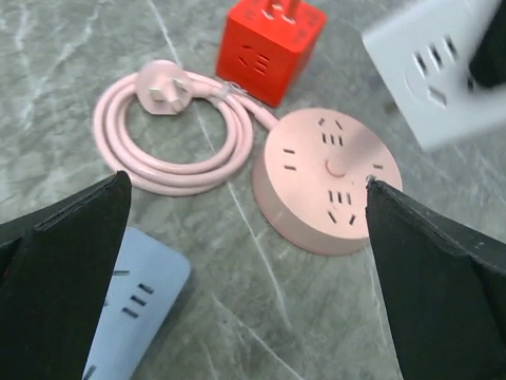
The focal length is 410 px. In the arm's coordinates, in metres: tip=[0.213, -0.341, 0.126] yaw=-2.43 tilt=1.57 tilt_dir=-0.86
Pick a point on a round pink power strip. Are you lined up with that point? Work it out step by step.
Round pink power strip: at (314, 166)
Spot straight below the gripper: (191, 287)
Error right in the picture ≈ 0.067 m
Error up in the picture ≈ 0.076 m
Picture right, in the arm's axes = (cos(yaw), sin(yaw)) = (cos(-2.43), sin(-2.43)) = (-0.757, -0.653)
Picture up, in the arm's axes = (-sin(yaw), cos(yaw)) = (0.653, -0.757)
Move = error right * picture right + error up * picture up = 0.067 * (-0.757, -0.653) + 0.076 * (0.653, -0.757) = (-0.001, -0.101) m
Goal = tip + move = (0.213, -0.341) + (-0.001, -0.101) = (0.212, -0.442) m
Distance to move = sqrt((-0.001)^2 + (-0.101)^2) = 0.101 m
Lined up (within 0.02 m)? 0.101 >= 0.02, so no
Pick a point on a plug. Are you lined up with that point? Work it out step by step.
Plug: at (164, 92)
Spot straight below the gripper: (191, 287)
Error right in the picture ≈ -0.037 m
Error up in the picture ≈ 0.115 m
Picture right, in the arm's axes = (cos(yaw), sin(yaw)) = (cos(-2.43), sin(-2.43)) = (-0.757, -0.653)
Picture up, in the arm's axes = (-sin(yaw), cos(yaw)) = (0.653, -0.757)
Move = error right * picture right + error up * picture up = -0.037 * (-0.757, -0.653) + 0.115 * (0.653, -0.757) = (0.103, -0.063) m
Goal = tip + move = (0.213, -0.341) + (0.103, -0.063) = (0.316, -0.404) m
Distance to move = sqrt(0.103^2 + (-0.063)^2) = 0.121 m
Lined up (within 0.02 m)? 0.121 >= 0.02, so no
